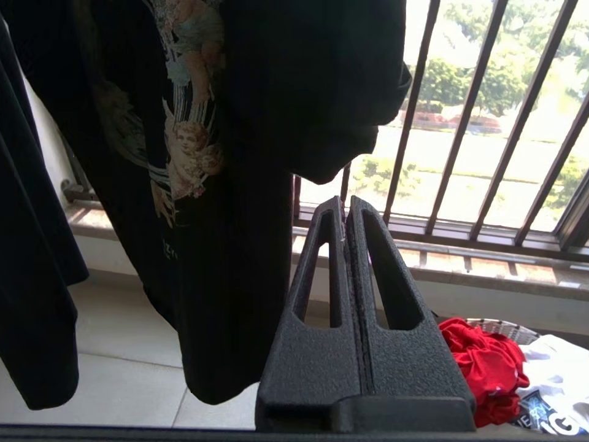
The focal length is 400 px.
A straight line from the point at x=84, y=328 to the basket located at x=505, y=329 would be 120.2 cm long.
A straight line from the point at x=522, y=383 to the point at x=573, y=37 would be 70.4 cm long.
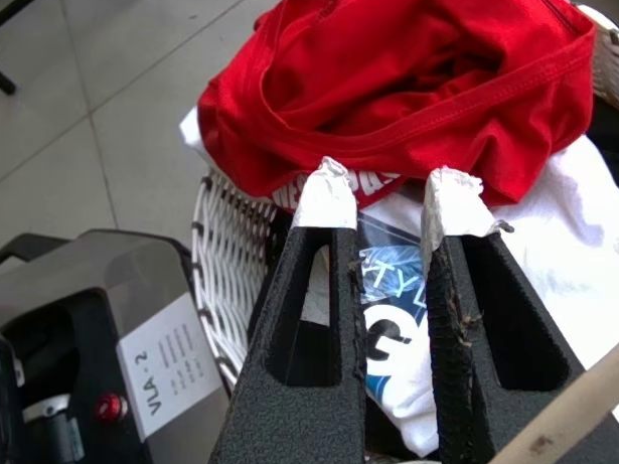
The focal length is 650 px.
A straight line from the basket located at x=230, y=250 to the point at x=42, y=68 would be 105.1 cm long.
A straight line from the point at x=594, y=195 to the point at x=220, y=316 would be 28.0 cm long.
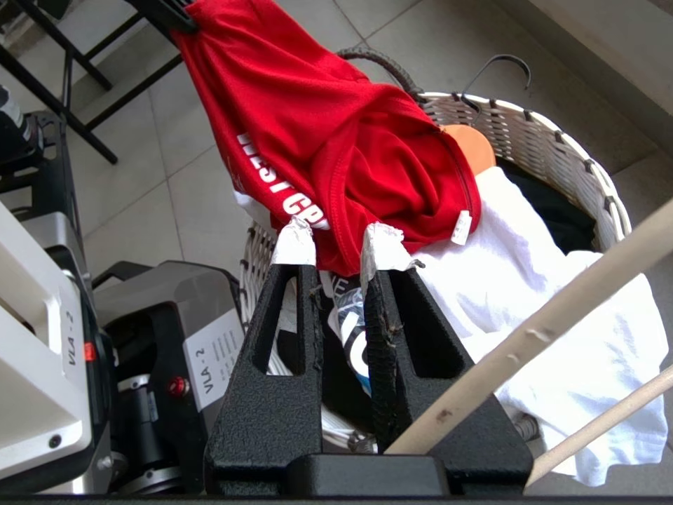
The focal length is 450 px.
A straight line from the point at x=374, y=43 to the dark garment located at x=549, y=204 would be 77.8 cm long.
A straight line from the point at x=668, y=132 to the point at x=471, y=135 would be 39.9 cm long.
